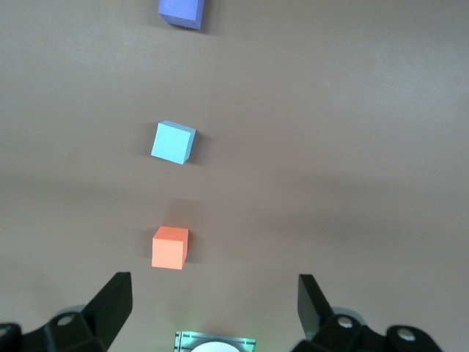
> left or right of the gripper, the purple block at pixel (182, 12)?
Left, as far as I can tell.
